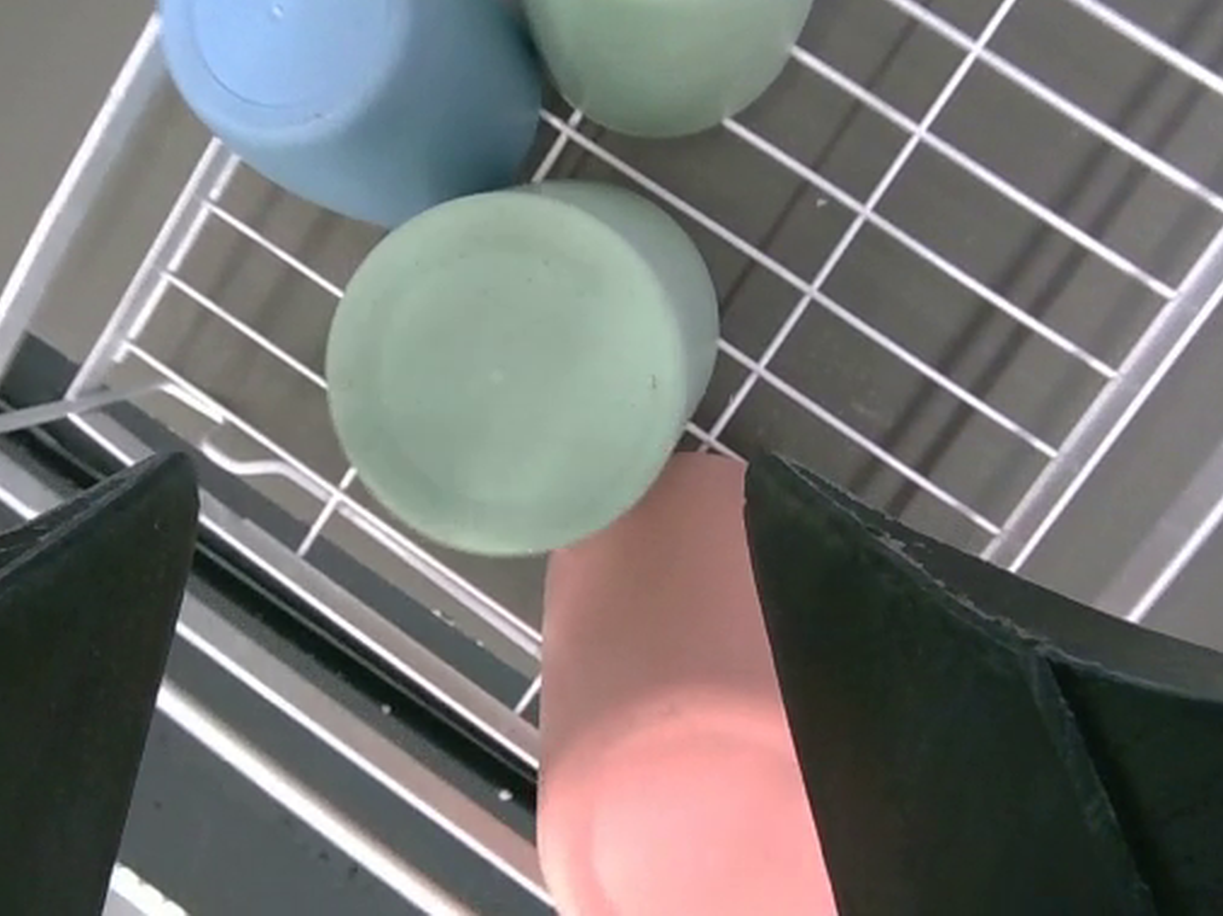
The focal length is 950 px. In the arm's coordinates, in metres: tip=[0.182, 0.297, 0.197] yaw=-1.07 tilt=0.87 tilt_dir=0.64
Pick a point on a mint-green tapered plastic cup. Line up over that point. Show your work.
Mint-green tapered plastic cup: at (518, 361)
Where the gripper would land: (474, 467)
Error right in the image ≈ 0.007 m
Error up in the image ≈ 0.018 m
Image right, in the arm's axes = (cos(yaw), sin(yaw)) = (cos(-1.07), sin(-1.07)) = (0.480, -0.877)
Image up, in the arm's axes = (-sin(yaw), cos(yaw)) = (0.877, 0.480)
Move = error right × image right + error up × image up = 0.007 × (0.480, -0.877) + 0.018 × (0.877, 0.480) = (0.019, 0.003) m
Target = tip + move = (0.182, 0.297) + (0.019, 0.003) = (0.201, 0.300) m
Distance to move = √(0.019² + 0.003²) = 0.019 m
Lined up to begin with (within 0.02 m)? 0.019 < 0.02, so yes
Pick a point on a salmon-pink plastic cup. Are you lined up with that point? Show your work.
Salmon-pink plastic cup: at (687, 723)
Where the gripper would land: (474, 467)
Error right in the image ≈ 0.035 m
Error up in the image ≈ -0.041 m
Image right, in the arm's axes = (cos(yaw), sin(yaw)) = (cos(-1.07), sin(-1.07)) = (0.480, -0.877)
Image up, in the arm's axes = (-sin(yaw), cos(yaw)) = (0.877, 0.480)
Move = error right × image right + error up × image up = 0.035 × (0.480, -0.877) + (-0.041) × (0.877, 0.480) = (-0.019, -0.050) m
Target = tip + move = (0.182, 0.297) + (-0.019, -0.050) = (0.163, 0.247) m
Distance to move = √((-0.019)² + (-0.050)²) = 0.053 m
Lined up (within 0.02 m)? 0.053 ≥ 0.02, so no
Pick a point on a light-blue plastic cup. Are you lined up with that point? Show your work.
Light-blue plastic cup: at (337, 47)
Where the gripper would land: (474, 467)
Error right in the image ≈ -0.030 m
Error up in the image ≈ 0.076 m
Image right, in the arm's axes = (cos(yaw), sin(yaw)) = (cos(-1.07), sin(-1.07)) = (0.480, -0.877)
Image up, in the arm's axes = (-sin(yaw), cos(yaw)) = (0.877, 0.480)
Move = error right × image right + error up × image up = -0.030 × (0.480, -0.877) + 0.076 × (0.877, 0.480) = (0.052, 0.063) m
Target = tip + move = (0.182, 0.297) + (0.052, 0.063) = (0.234, 0.360) m
Distance to move = √(0.052² + 0.063²) = 0.082 m
Lined up (within 0.02 m)? 0.082 ≥ 0.02, so no
